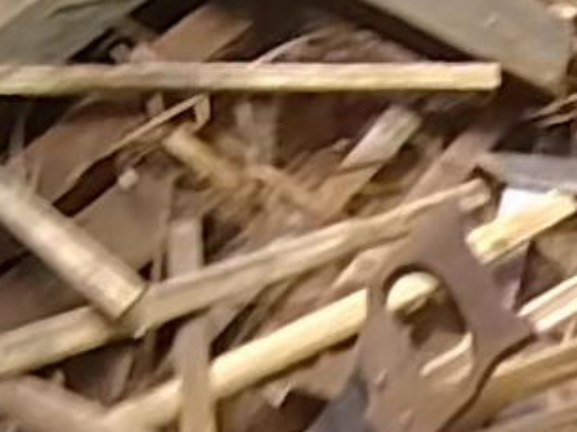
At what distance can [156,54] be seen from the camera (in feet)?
2.865

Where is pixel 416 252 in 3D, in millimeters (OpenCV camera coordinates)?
(76, 22, 731)

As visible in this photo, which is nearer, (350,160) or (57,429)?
(57,429)

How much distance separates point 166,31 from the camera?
35.13 inches

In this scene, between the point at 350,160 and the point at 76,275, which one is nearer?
the point at 76,275

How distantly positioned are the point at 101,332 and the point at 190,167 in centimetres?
13.5

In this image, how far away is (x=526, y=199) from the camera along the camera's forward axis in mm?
874

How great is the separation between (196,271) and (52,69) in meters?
0.187

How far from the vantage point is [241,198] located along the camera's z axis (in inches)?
33.09

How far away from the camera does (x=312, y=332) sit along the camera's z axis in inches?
31.31

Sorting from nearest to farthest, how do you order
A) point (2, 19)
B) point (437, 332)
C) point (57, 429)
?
1. point (57, 429)
2. point (437, 332)
3. point (2, 19)

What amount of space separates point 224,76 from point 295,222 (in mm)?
114

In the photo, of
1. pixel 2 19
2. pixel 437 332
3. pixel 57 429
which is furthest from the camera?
pixel 2 19

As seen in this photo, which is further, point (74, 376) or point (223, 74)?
point (223, 74)

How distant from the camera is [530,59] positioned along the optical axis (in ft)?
2.898

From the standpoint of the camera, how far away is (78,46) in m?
0.859

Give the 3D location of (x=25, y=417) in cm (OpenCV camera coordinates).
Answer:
(-15.9, 12.2, 72.3)

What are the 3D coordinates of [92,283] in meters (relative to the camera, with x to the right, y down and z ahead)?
(-0.124, 0.042, 0.759)

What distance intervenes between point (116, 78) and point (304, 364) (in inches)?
9.61

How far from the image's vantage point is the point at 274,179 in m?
0.847

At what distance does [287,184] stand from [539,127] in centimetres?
19.4

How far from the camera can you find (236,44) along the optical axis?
0.885 m

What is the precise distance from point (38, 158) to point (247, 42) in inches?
6.91
